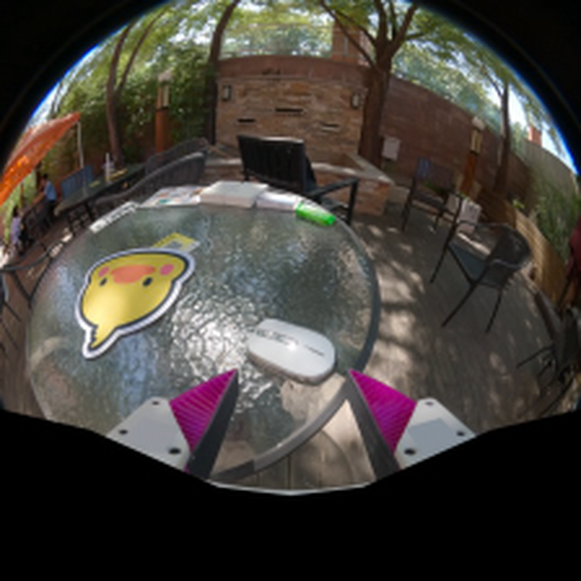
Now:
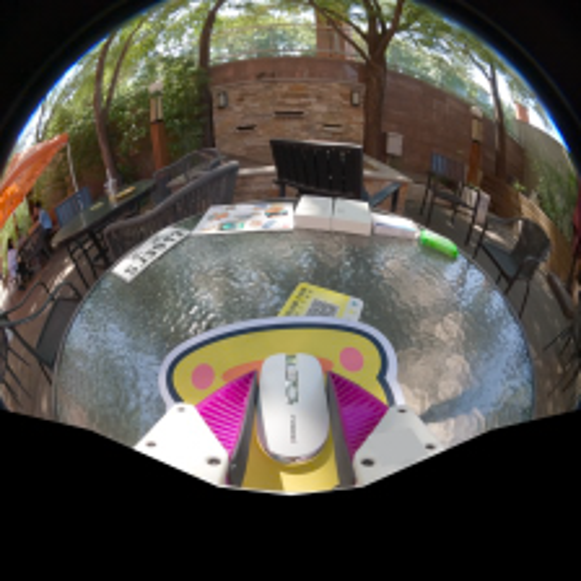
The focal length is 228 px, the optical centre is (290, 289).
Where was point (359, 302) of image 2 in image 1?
[197, 244]
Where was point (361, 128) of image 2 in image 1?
[359, 130]
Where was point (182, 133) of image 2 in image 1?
[185, 121]
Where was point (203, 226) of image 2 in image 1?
[149, 202]
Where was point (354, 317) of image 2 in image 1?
[186, 250]
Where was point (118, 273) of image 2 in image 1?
[91, 229]
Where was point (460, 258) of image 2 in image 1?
[333, 226]
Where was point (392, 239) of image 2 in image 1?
[268, 210]
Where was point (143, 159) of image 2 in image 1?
[147, 142]
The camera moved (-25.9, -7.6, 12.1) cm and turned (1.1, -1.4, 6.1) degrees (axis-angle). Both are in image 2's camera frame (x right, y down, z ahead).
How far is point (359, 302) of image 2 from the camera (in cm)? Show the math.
Match in image 1: (197, 244)
Lens distortion: too large to triangulate
Estimated depth ≈ 27.8 cm
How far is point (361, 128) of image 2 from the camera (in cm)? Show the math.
Match in image 1: (359, 130)
Lens distortion: too large to triangulate
Estimated depth ≈ 307.3 cm
